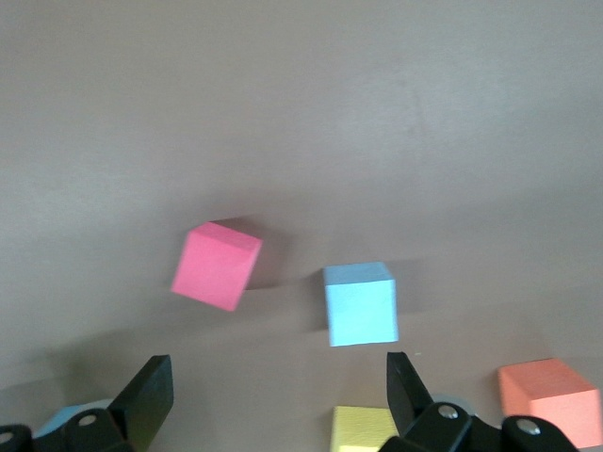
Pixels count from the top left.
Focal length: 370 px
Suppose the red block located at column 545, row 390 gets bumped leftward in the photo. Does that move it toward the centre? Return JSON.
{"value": "yes"}
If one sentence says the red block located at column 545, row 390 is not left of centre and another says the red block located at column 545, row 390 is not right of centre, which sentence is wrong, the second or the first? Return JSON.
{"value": "the second"}
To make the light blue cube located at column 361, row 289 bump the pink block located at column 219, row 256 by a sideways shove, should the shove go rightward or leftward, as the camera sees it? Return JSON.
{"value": "leftward"}
